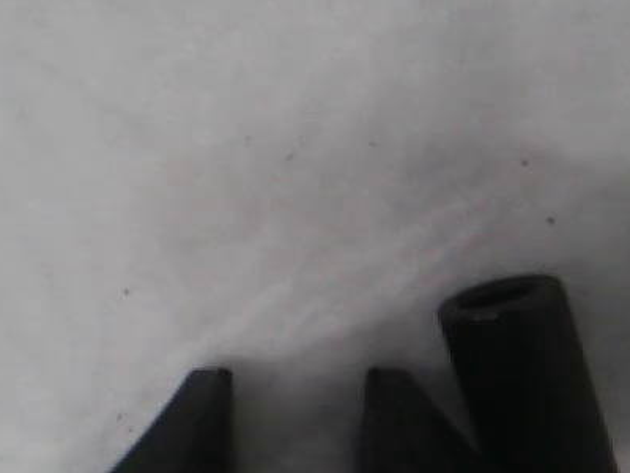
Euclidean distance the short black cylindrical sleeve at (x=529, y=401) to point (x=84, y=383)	7.4 cm.
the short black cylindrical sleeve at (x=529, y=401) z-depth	11.7 cm.
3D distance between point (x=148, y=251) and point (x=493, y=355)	5.8 cm.
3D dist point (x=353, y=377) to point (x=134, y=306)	3.9 cm.
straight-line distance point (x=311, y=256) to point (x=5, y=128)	5.5 cm.
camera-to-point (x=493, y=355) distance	11.7 cm.
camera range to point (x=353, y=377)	13.3 cm.
